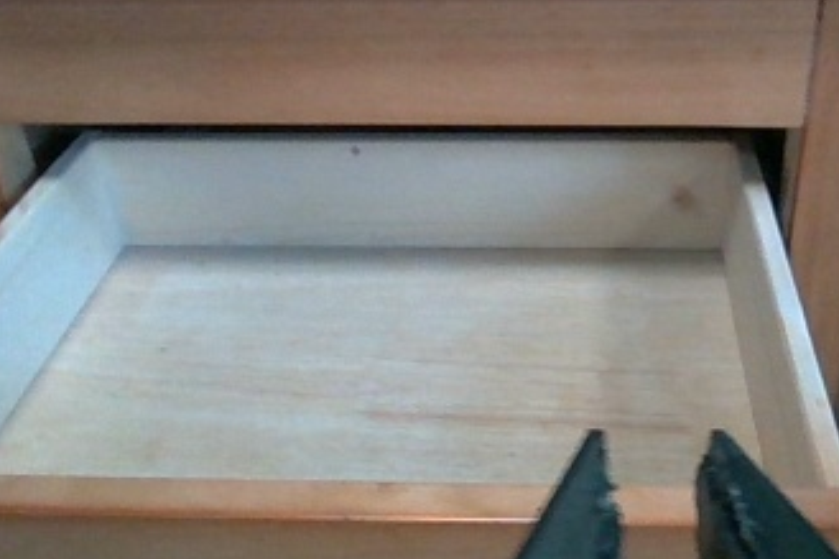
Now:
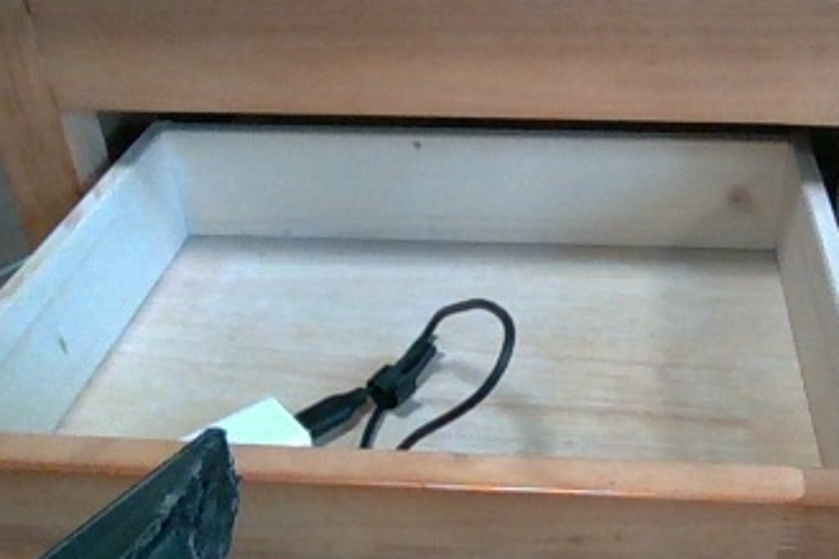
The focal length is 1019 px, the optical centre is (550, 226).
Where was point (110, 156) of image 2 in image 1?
[37, 169]
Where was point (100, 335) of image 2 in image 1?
[30, 354]
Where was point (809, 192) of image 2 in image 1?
[750, 194]
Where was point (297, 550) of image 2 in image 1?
out of view
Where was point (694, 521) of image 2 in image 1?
[624, 546]
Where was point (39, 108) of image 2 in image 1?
out of view
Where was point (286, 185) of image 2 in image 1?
[222, 194]
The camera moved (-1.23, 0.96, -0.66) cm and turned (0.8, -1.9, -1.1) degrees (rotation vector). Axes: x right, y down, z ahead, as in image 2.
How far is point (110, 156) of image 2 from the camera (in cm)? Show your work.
Same point in image 1: (37, 169)
Lens distortion: small
Without the rotation = (37, 169) rotated by (-0.8, 1.9, 1.1) degrees = (80, 175)
Parallax in x = 80 - 110 = -30 px
Pixels from centre = 80 - 550 = -470 px
Depth = (focal length * move right - pixels from centre * move ahead) / parallax = (1019 * (-1.23) - (-470) * (-0.66)) / (-30) = (-1253.37 - 310.2) / (-30) = -1563.57 / (-30) = 52.1 cm
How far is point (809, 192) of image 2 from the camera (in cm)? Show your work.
Same point in image 1: (750, 194)
Lens distortion: small
Without the rotation = (750, 194) rotated by (-0.8, 1.9, 1.1) degrees = (786, 212)
Parallax in x = 786 - 809 = -23 px
Pixels from centre = 786 - 550 = 236 px
Depth = (focal length * move right - pixels from centre * move ahead) / parallax = (1019 * (-1.23) - 236 * (-0.66)) / (-23) = (-1253.37 - (-155.76)) / (-23) = -1097.61 / (-23) = 47.7 cm
